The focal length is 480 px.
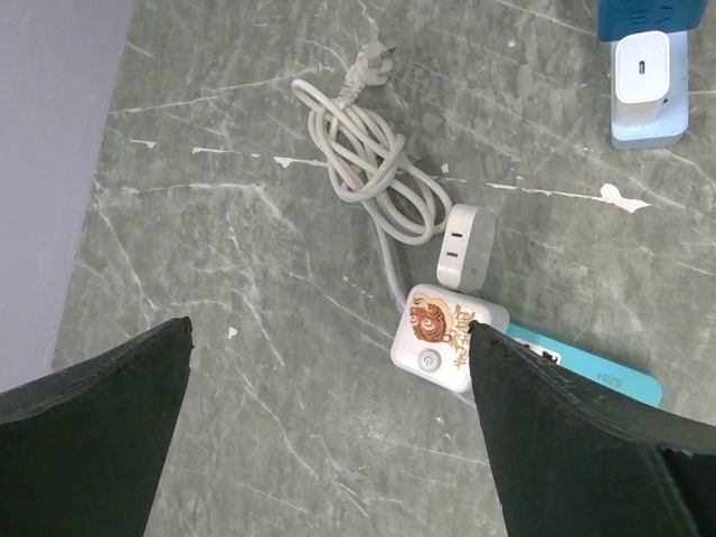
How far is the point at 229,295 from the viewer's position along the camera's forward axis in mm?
490

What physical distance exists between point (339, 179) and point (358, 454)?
0.787ft

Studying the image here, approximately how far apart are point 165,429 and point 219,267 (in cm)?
38.7

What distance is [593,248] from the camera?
352 mm

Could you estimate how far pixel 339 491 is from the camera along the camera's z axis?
0.417 metres

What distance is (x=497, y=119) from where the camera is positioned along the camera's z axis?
1.287 feet

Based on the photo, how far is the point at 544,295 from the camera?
36.3cm

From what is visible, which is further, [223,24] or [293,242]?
[223,24]

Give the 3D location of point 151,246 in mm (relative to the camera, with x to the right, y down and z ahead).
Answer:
(-235, -25, 546)

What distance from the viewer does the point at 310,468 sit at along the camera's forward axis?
0.432 m

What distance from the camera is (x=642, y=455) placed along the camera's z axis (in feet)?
0.203

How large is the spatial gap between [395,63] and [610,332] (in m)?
0.288

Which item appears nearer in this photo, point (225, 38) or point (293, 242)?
point (293, 242)

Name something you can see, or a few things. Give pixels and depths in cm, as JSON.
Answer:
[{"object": "white socket cube", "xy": [445, 337], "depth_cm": 29.9}, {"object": "white adapter", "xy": [468, 246], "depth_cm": 30.7}]

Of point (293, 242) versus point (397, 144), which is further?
point (293, 242)

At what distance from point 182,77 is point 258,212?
20.4 cm

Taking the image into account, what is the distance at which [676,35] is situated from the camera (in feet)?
1.048

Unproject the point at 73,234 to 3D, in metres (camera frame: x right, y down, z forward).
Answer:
(-0.359, -0.043, 0.599)
